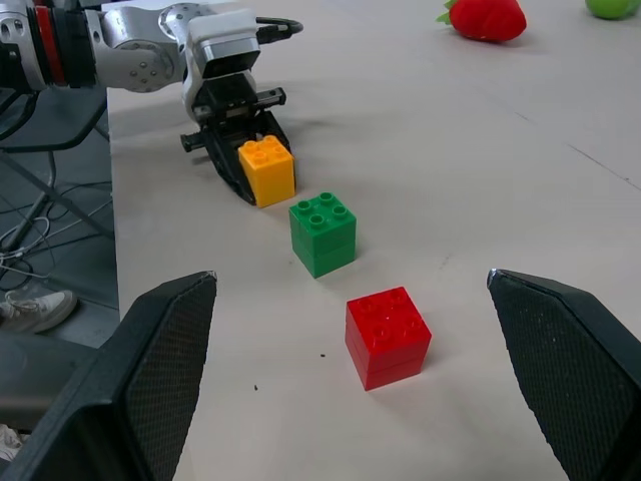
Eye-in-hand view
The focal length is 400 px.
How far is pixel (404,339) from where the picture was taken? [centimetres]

17.3 centimetres

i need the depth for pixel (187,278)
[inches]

3.5 inches

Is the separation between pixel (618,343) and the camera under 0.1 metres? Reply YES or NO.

YES

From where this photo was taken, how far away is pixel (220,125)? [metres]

0.311 metres

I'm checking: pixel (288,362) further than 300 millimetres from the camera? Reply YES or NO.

NO

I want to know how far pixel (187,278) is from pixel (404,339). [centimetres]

11.3 centimetres

